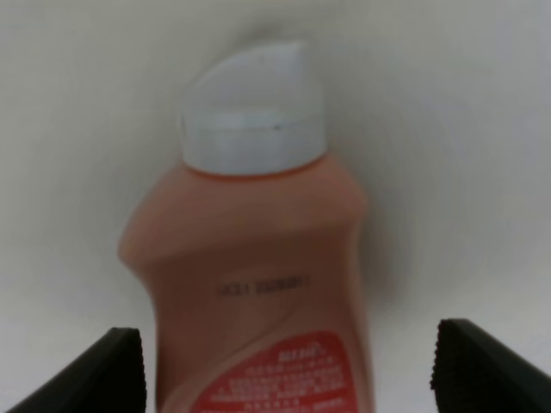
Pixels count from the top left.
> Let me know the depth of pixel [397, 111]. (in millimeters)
The camera is 111 millimeters from pixel [397, 111].
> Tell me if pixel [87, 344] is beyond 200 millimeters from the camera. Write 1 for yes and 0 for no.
0
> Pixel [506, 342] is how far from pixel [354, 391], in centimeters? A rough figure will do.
Straight line: 6 centimeters.
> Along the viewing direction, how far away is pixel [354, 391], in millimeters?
About 104 millimeters from the camera.
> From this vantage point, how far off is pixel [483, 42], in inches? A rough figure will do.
Estimated at 4 inches.
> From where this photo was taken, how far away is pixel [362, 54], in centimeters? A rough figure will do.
It's roughly 11 centimeters from the lens.
